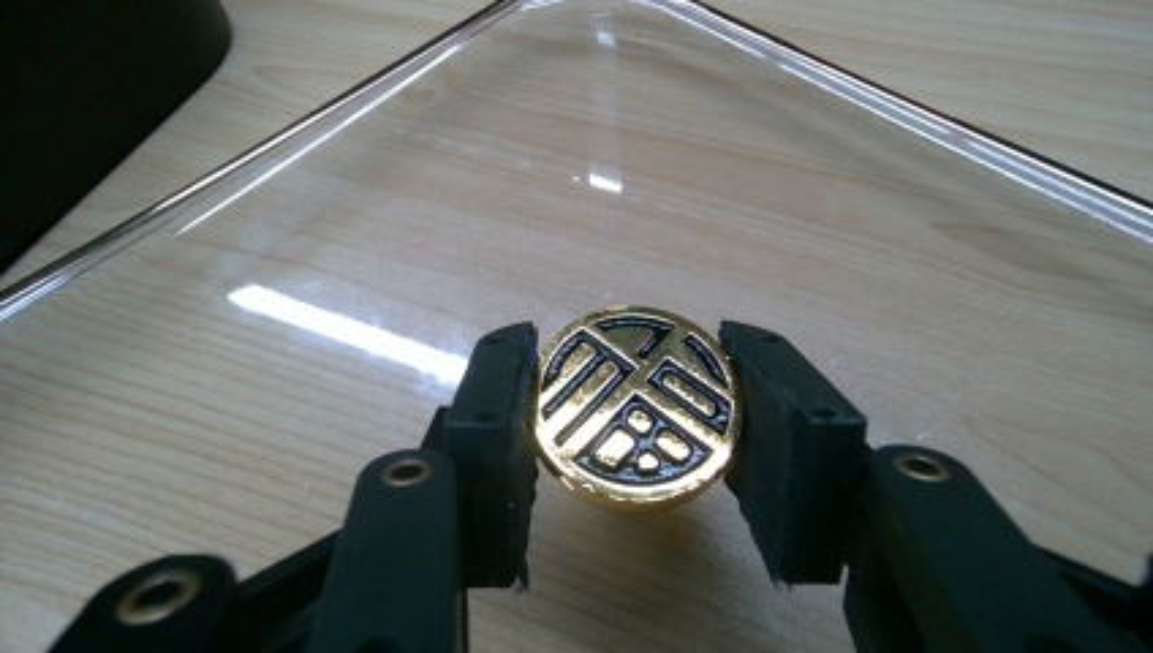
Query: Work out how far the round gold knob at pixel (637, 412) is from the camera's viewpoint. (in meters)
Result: 0.087m
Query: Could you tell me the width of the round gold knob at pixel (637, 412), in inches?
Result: 1.2in
